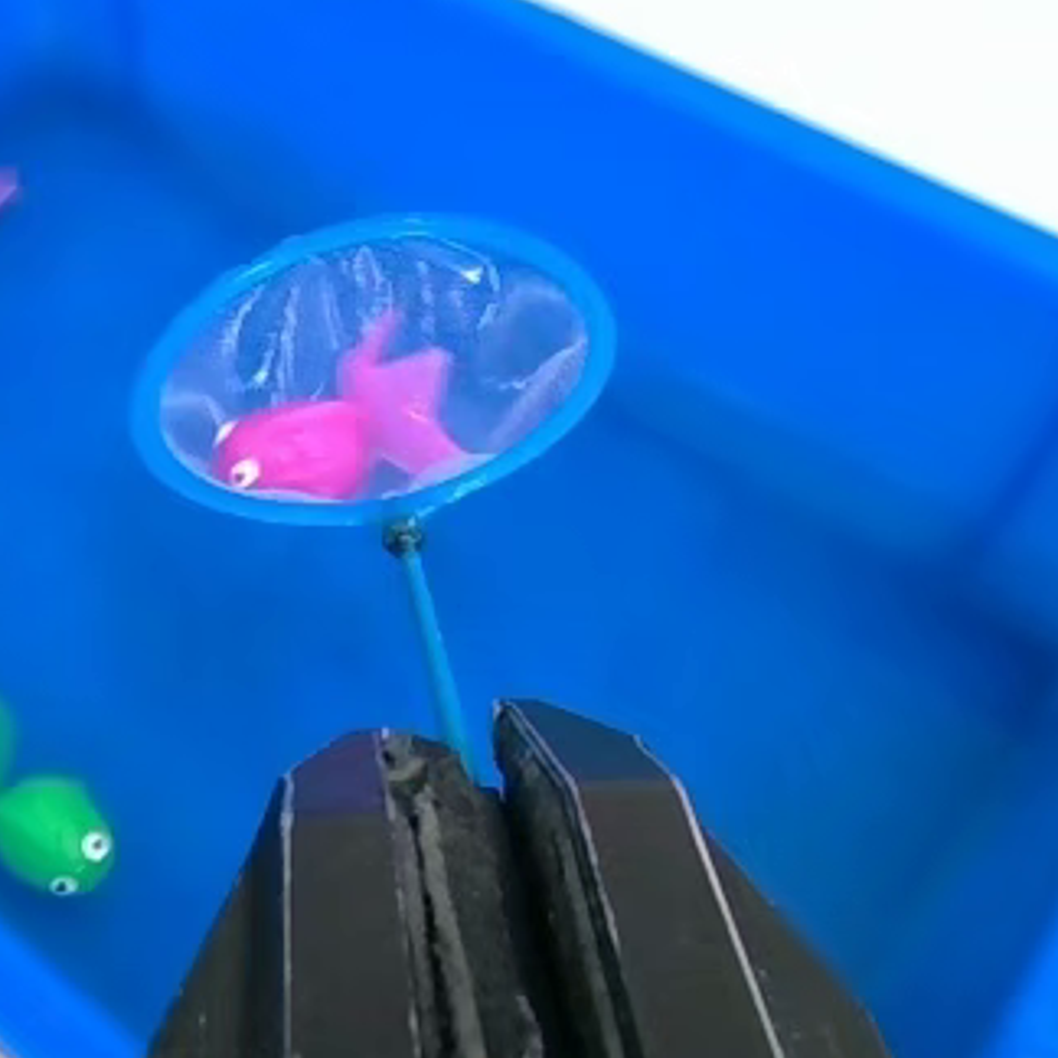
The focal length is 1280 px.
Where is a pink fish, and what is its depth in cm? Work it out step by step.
Position in the image: (331, 439)
Edge pixels: (274, 491), (450, 367)
Size in the image = sqrt((450 - 274)^2 + (491 - 367)^2) = 215 px
Actual size: about 3.5 cm
Distance from the camera = focal length * actual size / size in the image = 1280 * 3.5 / 215 = 20.8 cm
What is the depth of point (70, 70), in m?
0.312
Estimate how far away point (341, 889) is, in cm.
6.8
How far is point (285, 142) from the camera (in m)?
0.289
